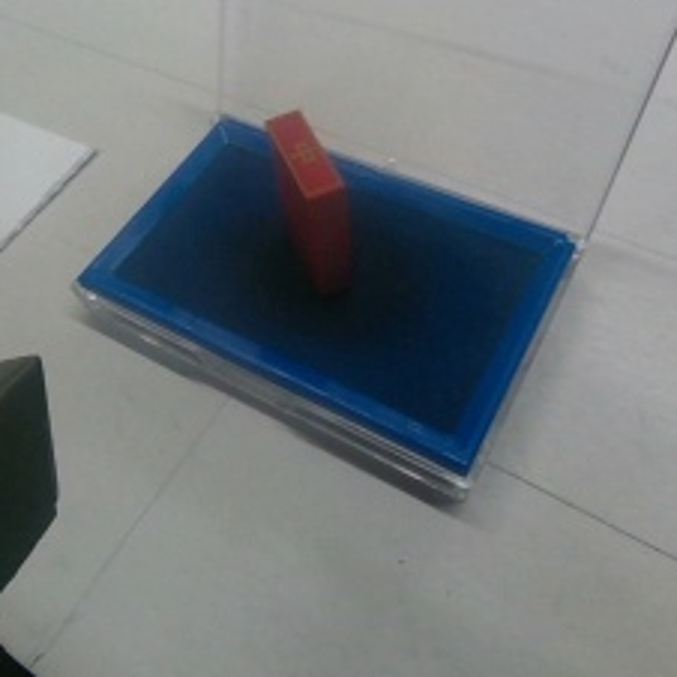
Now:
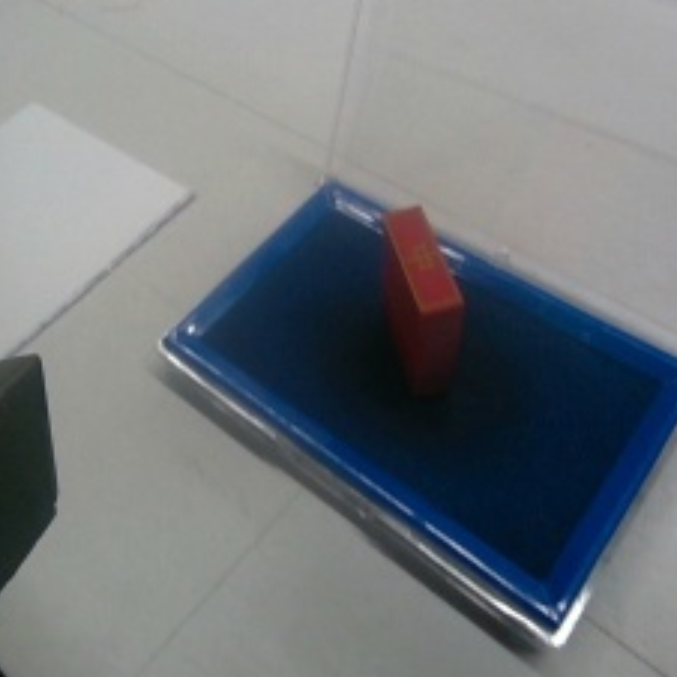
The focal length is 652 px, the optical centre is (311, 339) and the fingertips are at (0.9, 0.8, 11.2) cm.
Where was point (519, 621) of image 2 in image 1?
[435, 475]
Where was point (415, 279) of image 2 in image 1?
[299, 172]
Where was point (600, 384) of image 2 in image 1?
[487, 262]
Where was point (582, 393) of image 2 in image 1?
[472, 272]
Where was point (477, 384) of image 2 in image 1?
[378, 277]
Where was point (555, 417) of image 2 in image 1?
[450, 296]
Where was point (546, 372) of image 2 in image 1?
[438, 259]
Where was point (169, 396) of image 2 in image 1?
[92, 335]
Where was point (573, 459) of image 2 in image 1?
[468, 330]
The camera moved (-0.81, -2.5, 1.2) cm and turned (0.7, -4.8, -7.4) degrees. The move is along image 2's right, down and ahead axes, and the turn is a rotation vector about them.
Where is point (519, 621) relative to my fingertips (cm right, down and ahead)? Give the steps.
Match in image 1: (435, 475)
Lens distortion: small
Without the rotation = (435, 475) rotated by (-0.7, 4.8, 7.4) degrees = (473, 505)
Parallax in y = 505 - 621 = -116 px
Pixels from centre = 505 - 339 = 166 px
Depth = (focal length * move down - pixels from centre * move ahead) / parallax = (652 * (-2.5) - 166 * 1.2) / (-116) = (-1630 - 199.2) / (-116) = -1829.2 / (-116) = 15.8 cm
Right of the camera = (x - centre x) * depth / focal length = (519 - 311) * 15.8 / 652 = 5.0 cm
Down from the camera = (y - centre y) * depth / focal length = (621 - 339) * 15.8 / 652 = 6.8 cm
Offset = (right, down, depth) - fingertips = (5.0, 6.8, 15.8) - (0.9, 0.8, 11.2) = (4.1, 6.0, 4.6) cm
Is that point where the fingertips would close? no
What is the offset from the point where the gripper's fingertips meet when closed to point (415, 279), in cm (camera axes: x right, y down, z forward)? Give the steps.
Match in image 1: (299, 172)
Lens distortion: small
Without the rotation = (299, 172) rotated by (-0.7, 4.8, 7.4) degrees = (375, 183)
Parallax in y = 183 - 279 = -96 px
Pixels from centre = 183 - 339 = -156 px
Depth = (focal length * move down - pixels from centre * move ahead) / parallax = (652 * (-2.5) - (-156) * 1.2) / (-96) = (-1630 - (-187.2)) / (-96) = -1442.8 / (-96) = 15.0 cm
Right of the camera = (x - centre x) * depth / focal length = (415 - 311) * 15.0 / 652 = 2.4 cm
Down from the camera = (y - centre y) * depth / focal length = (279 - 339) * 15.0 / 652 = -1.4 cm
Offset = (right, down, depth) - fingertips = (2.4, -1.4, 15.0) - (0.9, 0.8, 11.2) = (1.5, -2.2, 3.8) cm
Is that point where the fingertips would close? no
